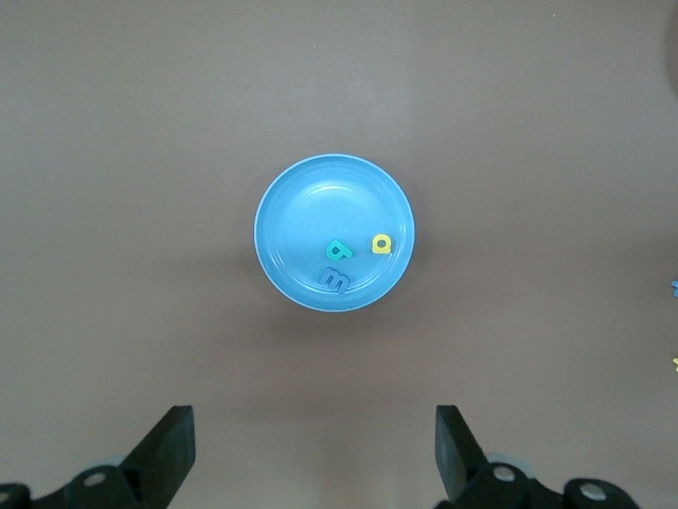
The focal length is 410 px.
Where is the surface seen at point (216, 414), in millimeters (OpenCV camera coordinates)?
(-179, 220, 581)

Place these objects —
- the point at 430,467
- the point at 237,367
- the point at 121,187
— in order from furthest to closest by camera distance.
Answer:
the point at 430,467
the point at 237,367
the point at 121,187

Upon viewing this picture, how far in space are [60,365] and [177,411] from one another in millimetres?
537

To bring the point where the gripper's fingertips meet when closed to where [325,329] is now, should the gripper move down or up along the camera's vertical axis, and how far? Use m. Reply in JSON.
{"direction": "down", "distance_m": 0.033}

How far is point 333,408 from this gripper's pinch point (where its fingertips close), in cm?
44.6

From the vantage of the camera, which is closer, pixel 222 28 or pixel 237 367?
pixel 222 28

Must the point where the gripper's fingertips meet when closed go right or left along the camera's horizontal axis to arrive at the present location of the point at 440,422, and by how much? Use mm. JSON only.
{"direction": "right", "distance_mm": 44}

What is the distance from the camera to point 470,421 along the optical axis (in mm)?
593

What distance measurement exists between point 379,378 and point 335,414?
0.275 feet

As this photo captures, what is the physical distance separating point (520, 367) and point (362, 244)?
0.946ft

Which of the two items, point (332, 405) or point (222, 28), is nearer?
point (222, 28)

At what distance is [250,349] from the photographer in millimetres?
562

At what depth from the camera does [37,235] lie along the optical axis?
0.523 metres

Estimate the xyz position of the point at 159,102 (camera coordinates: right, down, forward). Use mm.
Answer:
(-222, -190, 494)

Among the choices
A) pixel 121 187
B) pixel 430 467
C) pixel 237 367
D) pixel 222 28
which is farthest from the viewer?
pixel 430 467

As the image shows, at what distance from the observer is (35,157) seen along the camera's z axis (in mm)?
503

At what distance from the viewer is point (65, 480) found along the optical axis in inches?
23.44

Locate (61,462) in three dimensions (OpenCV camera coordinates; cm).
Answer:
(-40.7, 29.5, 59.1)

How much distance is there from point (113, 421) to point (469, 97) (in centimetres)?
65.1

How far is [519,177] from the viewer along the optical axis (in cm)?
52.5

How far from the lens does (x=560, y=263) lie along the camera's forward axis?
1.803 feet

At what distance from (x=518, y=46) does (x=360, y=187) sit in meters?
0.254

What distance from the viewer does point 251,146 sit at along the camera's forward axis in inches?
19.99

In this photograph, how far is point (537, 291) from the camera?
0.557 meters

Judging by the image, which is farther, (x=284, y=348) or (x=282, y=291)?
(x=284, y=348)

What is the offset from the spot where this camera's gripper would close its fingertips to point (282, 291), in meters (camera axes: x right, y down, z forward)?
(-0.066, -0.022, 0.356)

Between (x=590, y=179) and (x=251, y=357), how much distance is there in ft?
1.665
